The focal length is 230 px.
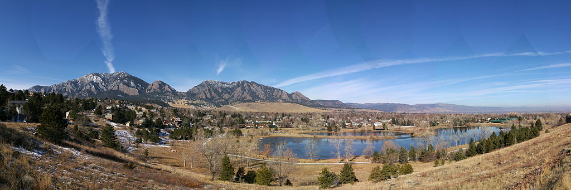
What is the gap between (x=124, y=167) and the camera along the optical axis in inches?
788

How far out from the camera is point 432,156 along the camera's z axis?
61.1 m

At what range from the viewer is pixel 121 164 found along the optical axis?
2238cm

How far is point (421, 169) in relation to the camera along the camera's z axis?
4212 cm

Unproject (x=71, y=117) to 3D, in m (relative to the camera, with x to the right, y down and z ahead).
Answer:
(-68.94, 7.17, 75.38)

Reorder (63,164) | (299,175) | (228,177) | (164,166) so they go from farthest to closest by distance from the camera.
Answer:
(299,175) → (164,166) → (228,177) → (63,164)

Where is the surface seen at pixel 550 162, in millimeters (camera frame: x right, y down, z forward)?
(16763, 4266, 14820)

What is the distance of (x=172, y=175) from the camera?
23688 mm

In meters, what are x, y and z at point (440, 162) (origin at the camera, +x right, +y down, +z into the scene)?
(35.83, 15.62, 54.28)

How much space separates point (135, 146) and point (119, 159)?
154 ft

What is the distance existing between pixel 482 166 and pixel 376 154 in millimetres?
40467

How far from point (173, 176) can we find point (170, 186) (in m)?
7.29

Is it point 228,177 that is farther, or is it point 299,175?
point 299,175

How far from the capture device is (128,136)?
78562 millimetres

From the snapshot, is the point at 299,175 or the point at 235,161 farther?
the point at 235,161

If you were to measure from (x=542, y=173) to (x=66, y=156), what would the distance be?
2931 cm

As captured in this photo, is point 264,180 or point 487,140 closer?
point 264,180

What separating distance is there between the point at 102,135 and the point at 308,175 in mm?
46363

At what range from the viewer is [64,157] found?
16656 millimetres

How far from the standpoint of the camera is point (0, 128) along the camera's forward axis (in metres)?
17.2

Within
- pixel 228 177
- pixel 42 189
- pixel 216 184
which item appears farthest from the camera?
pixel 228 177

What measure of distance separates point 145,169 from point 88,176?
1115 cm

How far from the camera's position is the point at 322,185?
1193 inches
